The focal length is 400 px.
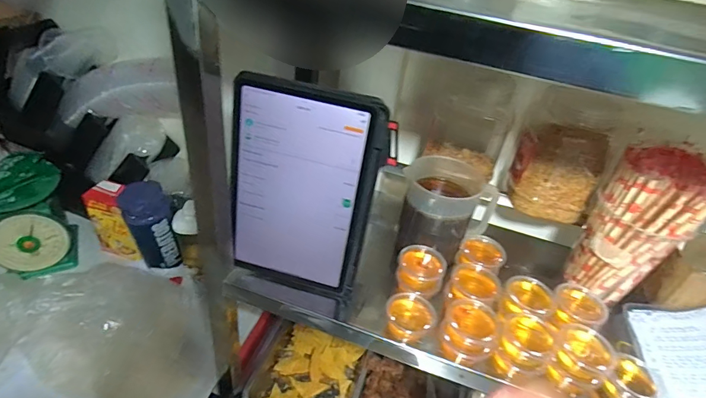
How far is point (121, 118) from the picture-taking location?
847mm

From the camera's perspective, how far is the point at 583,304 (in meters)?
0.52

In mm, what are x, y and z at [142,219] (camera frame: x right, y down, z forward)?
(-419, 41, 799)

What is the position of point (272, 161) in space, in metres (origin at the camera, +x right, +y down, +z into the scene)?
(-0.097, -0.044, 0.478)

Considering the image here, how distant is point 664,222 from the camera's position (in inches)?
18.95

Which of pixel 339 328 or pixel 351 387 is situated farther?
pixel 339 328

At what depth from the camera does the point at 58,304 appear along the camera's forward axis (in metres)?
0.65

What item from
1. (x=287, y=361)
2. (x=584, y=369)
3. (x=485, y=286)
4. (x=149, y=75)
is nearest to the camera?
(x=584, y=369)

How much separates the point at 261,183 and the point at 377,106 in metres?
0.17

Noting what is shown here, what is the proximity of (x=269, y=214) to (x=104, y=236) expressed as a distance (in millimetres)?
607

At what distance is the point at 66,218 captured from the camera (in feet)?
3.38

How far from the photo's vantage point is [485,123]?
59.0 centimetres

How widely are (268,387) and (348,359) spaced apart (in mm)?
175

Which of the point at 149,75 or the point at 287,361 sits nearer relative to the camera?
the point at 149,75

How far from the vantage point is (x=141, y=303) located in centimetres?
71.2

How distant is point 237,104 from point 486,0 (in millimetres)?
302

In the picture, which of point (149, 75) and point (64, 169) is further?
point (64, 169)

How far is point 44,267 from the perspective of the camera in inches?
34.98

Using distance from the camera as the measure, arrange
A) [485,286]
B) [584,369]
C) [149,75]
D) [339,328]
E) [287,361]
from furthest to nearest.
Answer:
[339,328] > [287,361] > [149,75] > [485,286] > [584,369]

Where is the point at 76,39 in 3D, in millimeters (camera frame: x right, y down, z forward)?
(-539, -310, 780)

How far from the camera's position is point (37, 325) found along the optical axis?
2.387 ft

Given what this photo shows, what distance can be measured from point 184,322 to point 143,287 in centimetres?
12.2
